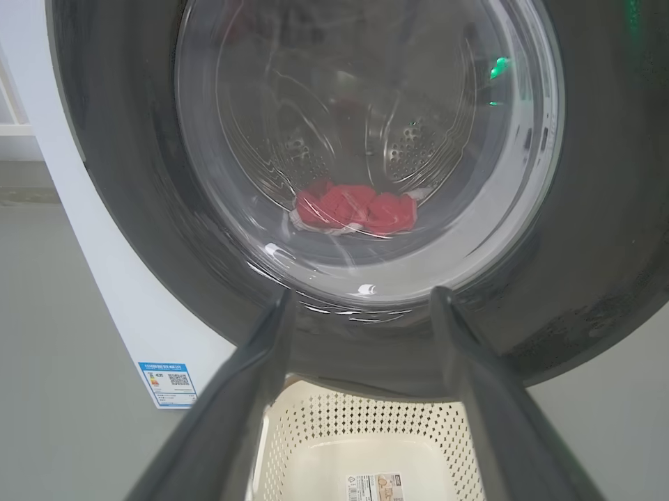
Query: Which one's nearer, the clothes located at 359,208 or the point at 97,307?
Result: clothes located at 359,208
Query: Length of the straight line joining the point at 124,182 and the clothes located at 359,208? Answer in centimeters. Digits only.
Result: 25.8
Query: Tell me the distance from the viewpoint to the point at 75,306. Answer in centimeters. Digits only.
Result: 81.1
